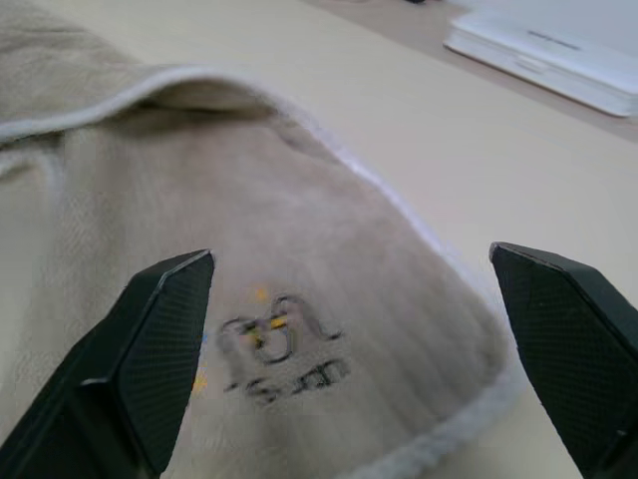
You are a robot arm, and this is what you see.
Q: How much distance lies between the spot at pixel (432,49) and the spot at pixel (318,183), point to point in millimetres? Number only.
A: 301
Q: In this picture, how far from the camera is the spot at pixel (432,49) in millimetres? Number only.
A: 430
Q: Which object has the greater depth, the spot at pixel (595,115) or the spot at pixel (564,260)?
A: spot at pixel (595,115)
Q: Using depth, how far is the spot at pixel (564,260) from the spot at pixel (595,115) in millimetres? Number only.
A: 366
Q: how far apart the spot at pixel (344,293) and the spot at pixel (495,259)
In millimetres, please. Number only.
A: 79
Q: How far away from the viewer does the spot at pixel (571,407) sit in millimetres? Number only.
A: 71
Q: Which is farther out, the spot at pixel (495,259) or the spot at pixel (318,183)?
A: spot at pixel (318,183)
